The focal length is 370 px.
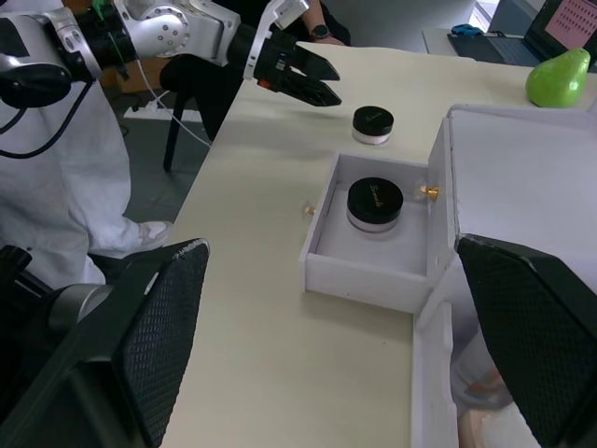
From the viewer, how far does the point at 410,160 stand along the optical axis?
44.8 centimetres

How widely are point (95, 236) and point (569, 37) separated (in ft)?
4.330

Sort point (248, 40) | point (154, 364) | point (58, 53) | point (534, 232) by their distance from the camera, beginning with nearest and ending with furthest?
point (154, 364)
point (534, 232)
point (58, 53)
point (248, 40)

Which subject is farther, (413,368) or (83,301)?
(83,301)

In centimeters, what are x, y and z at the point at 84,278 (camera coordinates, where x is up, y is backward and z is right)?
(-14.8, -92.1, -54.8)

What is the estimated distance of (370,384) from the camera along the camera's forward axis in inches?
10.59

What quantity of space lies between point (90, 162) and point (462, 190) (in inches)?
36.08

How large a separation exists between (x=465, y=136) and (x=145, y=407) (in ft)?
0.934

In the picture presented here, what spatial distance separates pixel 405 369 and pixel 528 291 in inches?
9.05

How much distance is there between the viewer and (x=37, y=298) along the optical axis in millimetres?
463

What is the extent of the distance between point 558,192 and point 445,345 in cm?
12.7

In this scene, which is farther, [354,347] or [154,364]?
[354,347]

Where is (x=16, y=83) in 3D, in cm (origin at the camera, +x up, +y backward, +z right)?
(12.0, -31.7, -24.9)

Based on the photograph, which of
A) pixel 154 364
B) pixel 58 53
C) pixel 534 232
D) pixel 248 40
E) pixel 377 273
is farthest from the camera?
pixel 248 40

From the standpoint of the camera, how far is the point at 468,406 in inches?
9.14

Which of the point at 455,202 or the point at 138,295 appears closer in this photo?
the point at 138,295

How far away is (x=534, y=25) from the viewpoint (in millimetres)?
972

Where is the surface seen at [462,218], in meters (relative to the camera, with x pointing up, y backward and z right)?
(0.001, -0.226, 0.100)

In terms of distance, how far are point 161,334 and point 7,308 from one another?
0.493 m

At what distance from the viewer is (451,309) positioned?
0.227 m

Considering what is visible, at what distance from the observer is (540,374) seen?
0.227ft

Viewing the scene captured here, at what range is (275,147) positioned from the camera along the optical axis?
0.451 metres

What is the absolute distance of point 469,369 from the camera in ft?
0.765
